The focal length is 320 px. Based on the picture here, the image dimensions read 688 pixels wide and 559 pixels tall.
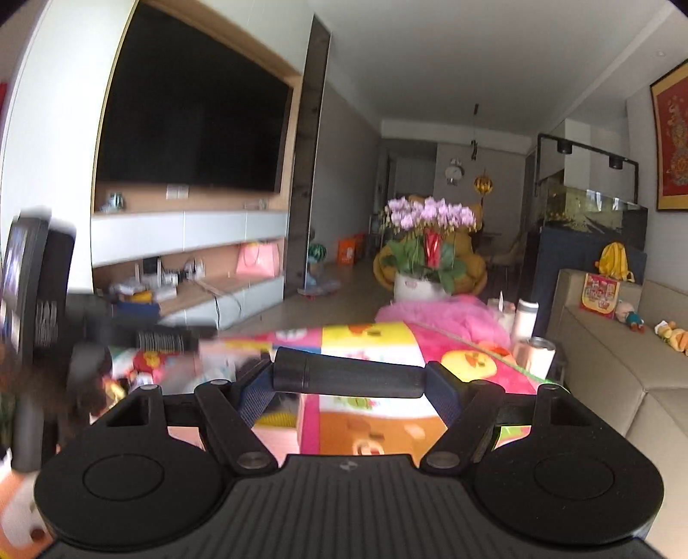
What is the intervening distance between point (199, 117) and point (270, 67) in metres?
0.902

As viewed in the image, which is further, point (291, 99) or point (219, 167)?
point (291, 99)

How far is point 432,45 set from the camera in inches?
96.45

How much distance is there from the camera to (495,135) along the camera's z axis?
183.60 inches

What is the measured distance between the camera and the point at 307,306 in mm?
2574

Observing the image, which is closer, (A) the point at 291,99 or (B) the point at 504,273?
(A) the point at 291,99

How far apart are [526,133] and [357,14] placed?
365.8 cm

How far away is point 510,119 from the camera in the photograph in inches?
154.65

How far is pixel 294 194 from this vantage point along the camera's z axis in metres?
2.619

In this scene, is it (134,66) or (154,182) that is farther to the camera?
(154,182)

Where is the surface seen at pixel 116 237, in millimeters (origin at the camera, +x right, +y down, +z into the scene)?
(-1014, -226, 1112)

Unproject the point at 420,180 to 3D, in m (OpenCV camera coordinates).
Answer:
(1.325, -2.036, 5.671)

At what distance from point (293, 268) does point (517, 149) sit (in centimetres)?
439.6

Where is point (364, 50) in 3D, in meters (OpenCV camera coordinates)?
(0.166, -2.590, 2.768)

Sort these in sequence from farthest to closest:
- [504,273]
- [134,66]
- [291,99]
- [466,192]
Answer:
[466,192] → [504,273] → [291,99] → [134,66]

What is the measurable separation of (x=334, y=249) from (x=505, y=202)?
3.063 m

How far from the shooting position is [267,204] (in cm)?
242.3

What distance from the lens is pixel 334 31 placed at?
240.0 cm

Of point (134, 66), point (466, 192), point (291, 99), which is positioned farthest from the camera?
point (466, 192)

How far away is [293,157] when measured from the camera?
2486 mm

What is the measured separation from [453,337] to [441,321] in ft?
0.401

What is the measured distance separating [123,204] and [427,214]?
138.3 cm

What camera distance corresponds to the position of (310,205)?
2.866 meters
